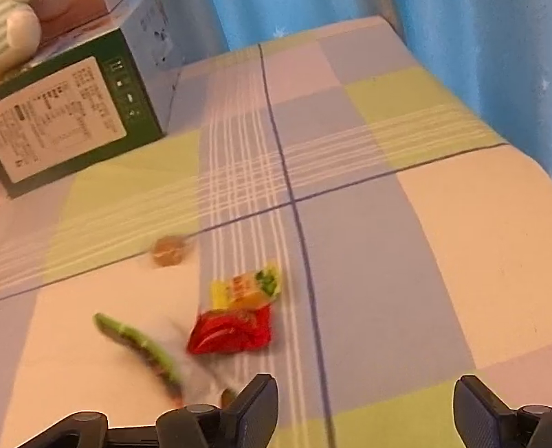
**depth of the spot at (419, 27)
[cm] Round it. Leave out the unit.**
73

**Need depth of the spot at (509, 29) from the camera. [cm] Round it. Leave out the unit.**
69

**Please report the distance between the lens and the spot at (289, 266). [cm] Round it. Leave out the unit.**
33

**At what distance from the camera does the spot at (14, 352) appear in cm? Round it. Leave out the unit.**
35

